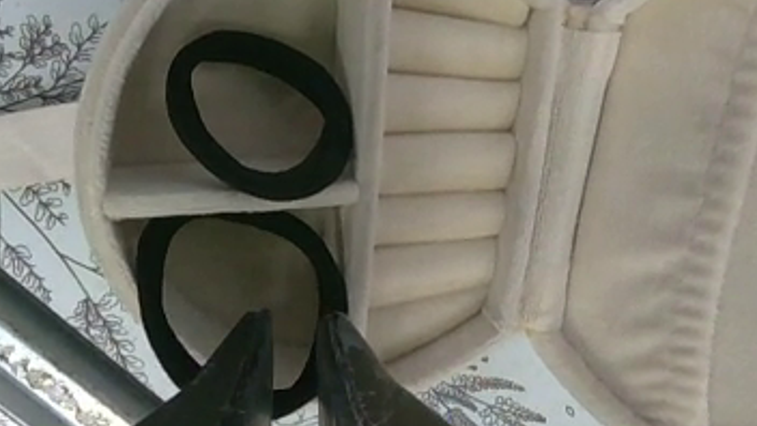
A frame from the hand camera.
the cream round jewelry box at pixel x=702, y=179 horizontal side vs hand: right
